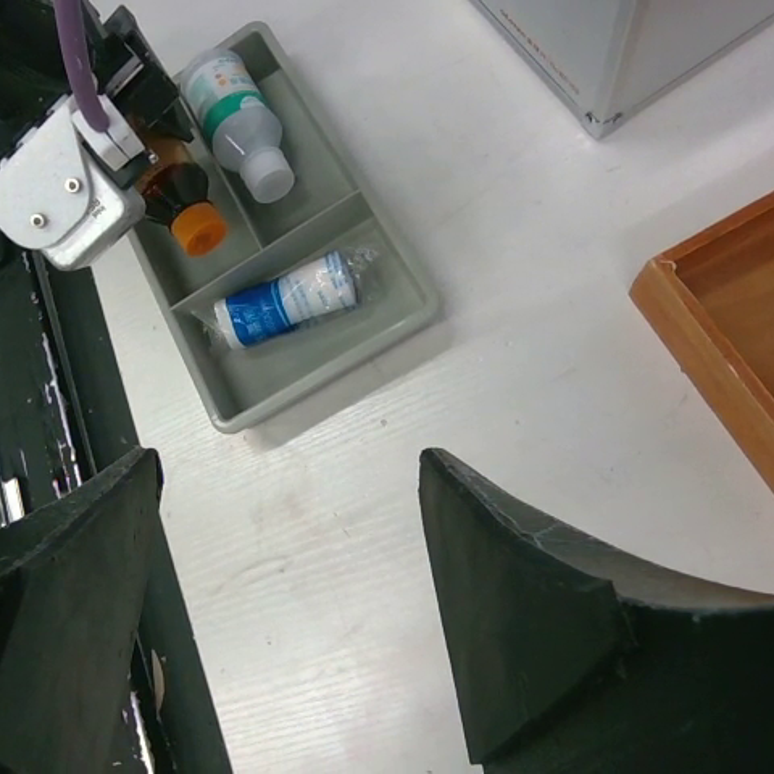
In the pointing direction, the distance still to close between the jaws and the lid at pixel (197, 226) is 212 millimetres.
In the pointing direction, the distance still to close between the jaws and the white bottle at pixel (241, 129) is 278 millimetres.
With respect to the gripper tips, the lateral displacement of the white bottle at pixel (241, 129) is 30 millimetres left.
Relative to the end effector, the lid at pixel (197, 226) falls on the left.
